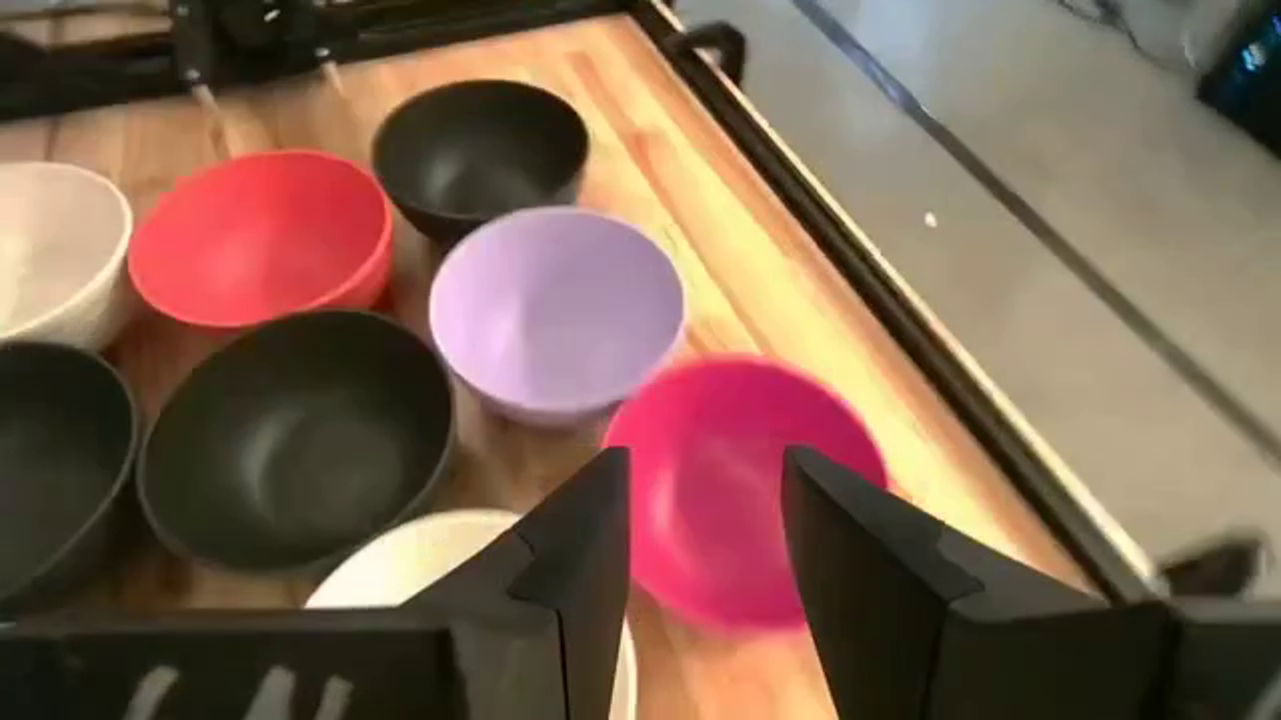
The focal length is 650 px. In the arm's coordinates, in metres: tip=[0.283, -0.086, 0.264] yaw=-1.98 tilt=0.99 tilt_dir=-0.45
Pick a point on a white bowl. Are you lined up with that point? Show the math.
White bowl: pixel (429, 547)
Going straight down, the gripper lands at: (635, 711)
Offset right in the image ≈ -0.103 m
Offset up in the image ≈ 0.059 m
Image right, in the arm's axes = (cos(yaw), sin(yaw)) = (cos(-1.98), sin(-1.98)) = (-0.398, -0.917)
Image up, in the arm's axes = (-sin(yaw), cos(yaw)) = (0.917, -0.398)
Move = offset right · image right + offset up · image up = -0.103 · (-0.398, -0.917) + 0.059 · (0.917, -0.398) = (0.095, 0.071) m
Target = tip + move = (0.283, -0.086) + (0.095, 0.071) = (0.378, -0.015) m
Distance to move = √(0.095² + 0.071²) = 0.119 m
Lined up (within 0.02 m)? 0.119 ≥ 0.02, so no
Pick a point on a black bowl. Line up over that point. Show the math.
Black bowl: pixel (295, 453)
Going straight down, the gripper lands at: (635, 711)
Offset right in the image ≈ -0.203 m
Offset up in the image ≈ 0.127 m
Image right, in the arm's axes = (cos(yaw), sin(yaw)) = (cos(-1.98), sin(-1.98)) = (-0.398, -0.917)
Image up, in the arm's axes = (-sin(yaw), cos(yaw)) = (0.917, -0.398)
Move = offset right · image right + offset up · image up = -0.203 · (-0.398, -0.917) + 0.127 · (0.917, -0.398) = (0.197, 0.136) m
Target = tip + move = (0.283, -0.086) + (0.197, 0.136) = (0.480, 0.050) m
Distance to move = √(0.197² + 0.136²) = 0.239 m
Lined up before moving (within 0.02 m)? 0.239 ≥ 0.02, so no
